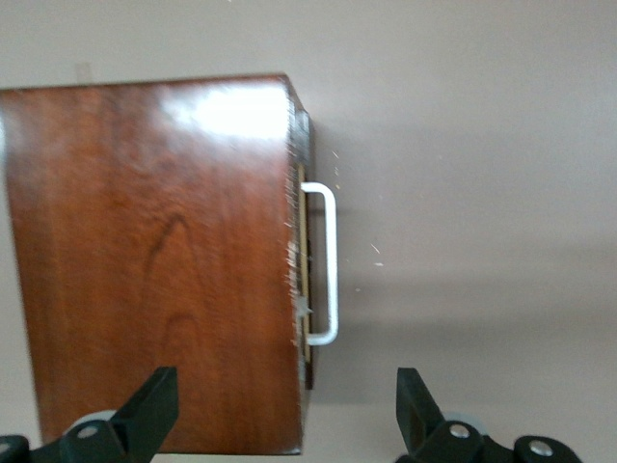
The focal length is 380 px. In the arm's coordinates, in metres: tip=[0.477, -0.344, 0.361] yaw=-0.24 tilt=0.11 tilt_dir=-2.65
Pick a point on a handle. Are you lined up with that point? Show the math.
Handle: at (324, 338)
Spot straight below the gripper: (326, 237)
Gap right in the picture ~ 0.004 m
Gap up in the picture ~ -0.079 m
Picture right, in the arm's axes = (cos(yaw), sin(yaw)) = (cos(-0.24), sin(-0.24)) = (0.971, -0.238)
Picture up, in the arm's axes = (-sin(yaw), cos(yaw)) = (0.238, 0.971)
Move = gap right * picture right + gap up * picture up = 0.004 * (0.971, -0.238) + (-0.079) * (0.238, 0.971) = (-0.015, -0.078) m
New position = tip + move = (0.477, -0.344) + (-0.015, -0.078) = (0.462, -0.422) m
Length of the move = sqrt((-0.015)**2 + (-0.078)**2) = 0.079 m
Lined up (within 0.02 m)? 0.079 >= 0.02, so no
